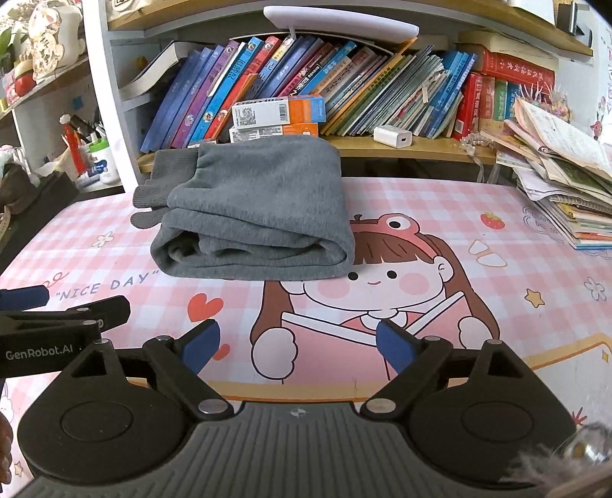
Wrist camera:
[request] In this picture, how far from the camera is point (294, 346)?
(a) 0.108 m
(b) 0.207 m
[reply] (b)
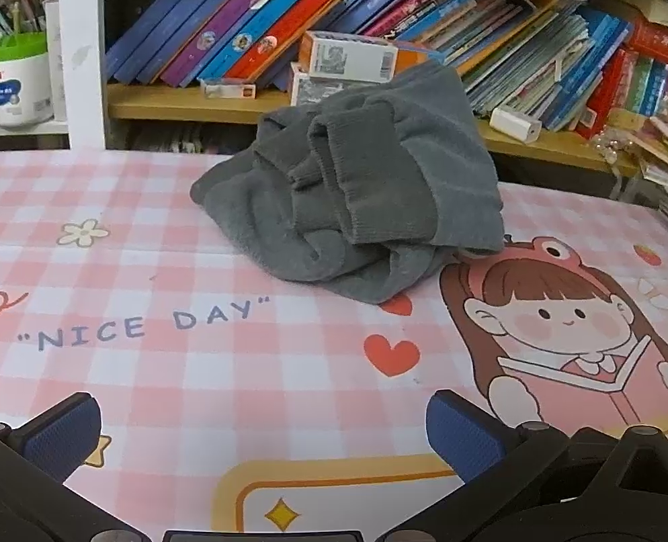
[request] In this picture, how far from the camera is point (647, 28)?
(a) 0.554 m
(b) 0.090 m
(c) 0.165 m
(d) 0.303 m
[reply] (a)
